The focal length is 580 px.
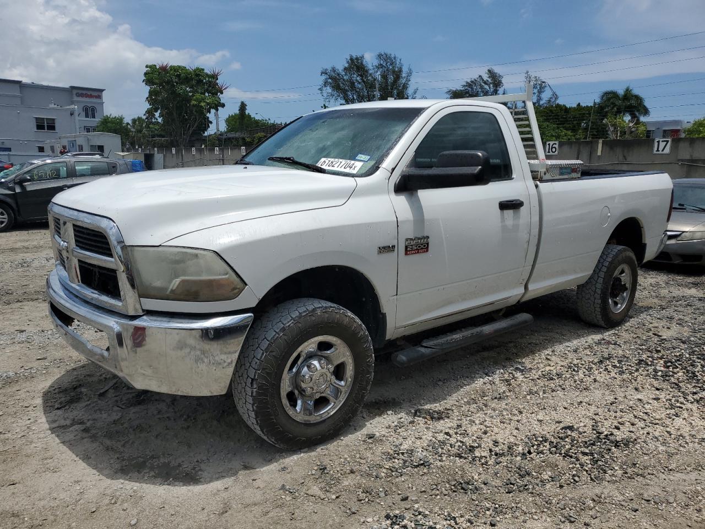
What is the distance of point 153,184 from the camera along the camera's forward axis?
318 cm

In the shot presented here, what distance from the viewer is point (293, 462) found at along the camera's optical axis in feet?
10.2

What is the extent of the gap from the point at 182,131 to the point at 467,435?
6651 cm

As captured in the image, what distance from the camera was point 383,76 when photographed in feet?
188

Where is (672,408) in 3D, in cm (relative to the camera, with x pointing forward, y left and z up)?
(383, -213, -96)

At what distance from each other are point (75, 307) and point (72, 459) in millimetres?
820

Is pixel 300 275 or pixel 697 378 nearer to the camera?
pixel 300 275

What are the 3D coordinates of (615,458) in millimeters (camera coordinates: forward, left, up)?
(3182, -1451, -1071)

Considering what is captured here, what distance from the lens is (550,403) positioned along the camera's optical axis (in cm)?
388

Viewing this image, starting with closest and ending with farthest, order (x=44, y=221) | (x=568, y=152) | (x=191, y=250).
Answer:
(x=191, y=250), (x=44, y=221), (x=568, y=152)

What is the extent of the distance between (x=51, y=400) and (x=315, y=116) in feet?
9.04

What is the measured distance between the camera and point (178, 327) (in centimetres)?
269

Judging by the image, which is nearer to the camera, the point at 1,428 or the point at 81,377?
the point at 1,428

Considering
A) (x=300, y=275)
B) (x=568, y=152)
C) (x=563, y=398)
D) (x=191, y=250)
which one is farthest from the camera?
(x=568, y=152)

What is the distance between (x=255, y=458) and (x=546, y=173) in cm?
310

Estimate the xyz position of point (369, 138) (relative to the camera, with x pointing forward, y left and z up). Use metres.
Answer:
(3.76, -0.11, 0.82)

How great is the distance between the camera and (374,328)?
3594mm

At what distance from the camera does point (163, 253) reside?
2.69 m

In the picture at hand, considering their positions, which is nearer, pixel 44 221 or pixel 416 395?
pixel 416 395

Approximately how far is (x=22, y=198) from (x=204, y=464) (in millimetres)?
11791

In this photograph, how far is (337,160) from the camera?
12.1 feet

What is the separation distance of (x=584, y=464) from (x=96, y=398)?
10.0 ft

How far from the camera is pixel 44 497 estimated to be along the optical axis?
2.77 meters
